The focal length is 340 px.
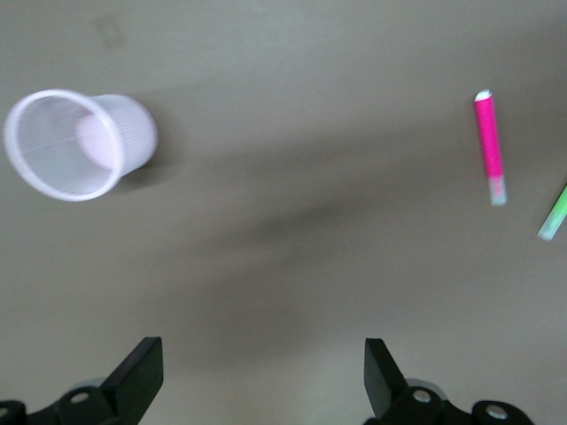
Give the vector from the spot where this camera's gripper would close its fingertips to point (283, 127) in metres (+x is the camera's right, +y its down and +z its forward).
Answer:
(0.008, -0.157, 0.203)

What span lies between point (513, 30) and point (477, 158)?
12.9cm

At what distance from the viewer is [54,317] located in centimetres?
44.6

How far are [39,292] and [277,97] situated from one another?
0.38m

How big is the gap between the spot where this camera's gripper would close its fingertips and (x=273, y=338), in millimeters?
324

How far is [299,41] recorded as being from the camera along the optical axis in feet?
1.10

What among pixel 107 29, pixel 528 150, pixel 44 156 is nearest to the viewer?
pixel 44 156

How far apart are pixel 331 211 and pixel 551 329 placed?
370 millimetres

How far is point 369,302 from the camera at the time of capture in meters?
0.45

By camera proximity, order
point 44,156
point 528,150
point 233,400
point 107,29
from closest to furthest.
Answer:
point 44,156
point 107,29
point 528,150
point 233,400

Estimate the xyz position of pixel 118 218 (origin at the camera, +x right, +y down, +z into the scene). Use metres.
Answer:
(-0.196, 0.002, 0.398)

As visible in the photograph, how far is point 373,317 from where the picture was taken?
46.2cm

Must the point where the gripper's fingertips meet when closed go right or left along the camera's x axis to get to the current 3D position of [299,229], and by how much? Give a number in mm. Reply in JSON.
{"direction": "right", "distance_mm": 27}

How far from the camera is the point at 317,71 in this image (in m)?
0.35

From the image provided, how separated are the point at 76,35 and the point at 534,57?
458mm

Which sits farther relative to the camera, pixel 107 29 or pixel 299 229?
pixel 299 229

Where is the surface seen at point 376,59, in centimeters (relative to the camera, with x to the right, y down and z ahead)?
(9.1, -15.8, 34.5)

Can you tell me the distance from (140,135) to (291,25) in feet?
0.59

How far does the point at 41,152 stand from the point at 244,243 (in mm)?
221

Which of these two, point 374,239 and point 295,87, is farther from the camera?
point 374,239

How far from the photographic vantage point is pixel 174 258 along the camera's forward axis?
1.377ft

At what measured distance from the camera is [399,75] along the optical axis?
0.35 metres

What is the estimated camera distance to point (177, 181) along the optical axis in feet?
1.26

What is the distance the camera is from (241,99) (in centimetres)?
35.5

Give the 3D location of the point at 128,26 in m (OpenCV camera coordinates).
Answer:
(-0.152, -0.183, 0.327)

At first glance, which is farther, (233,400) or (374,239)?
(233,400)

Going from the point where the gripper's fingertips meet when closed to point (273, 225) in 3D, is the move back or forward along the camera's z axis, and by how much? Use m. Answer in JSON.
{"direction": "forward", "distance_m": 0.244}
